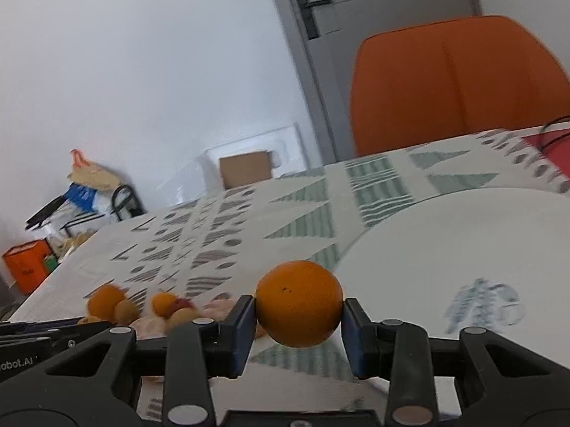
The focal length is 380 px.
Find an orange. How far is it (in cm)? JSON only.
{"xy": [297, 296], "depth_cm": 12.2}
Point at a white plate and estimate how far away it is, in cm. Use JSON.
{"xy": [542, 269], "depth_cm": 22.5}
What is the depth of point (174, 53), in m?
1.596
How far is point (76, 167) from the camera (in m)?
1.784
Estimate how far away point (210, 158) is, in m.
1.802
